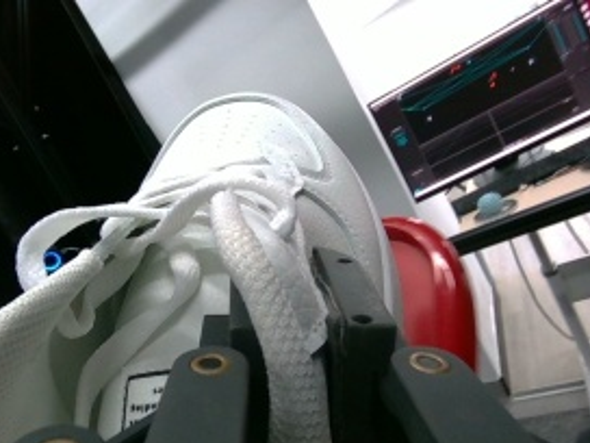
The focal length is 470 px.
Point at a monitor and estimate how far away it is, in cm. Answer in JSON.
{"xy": [521, 87], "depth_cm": 139.4}
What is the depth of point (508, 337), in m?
2.004
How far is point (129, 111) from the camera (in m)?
1.630
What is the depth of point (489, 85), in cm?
141.4
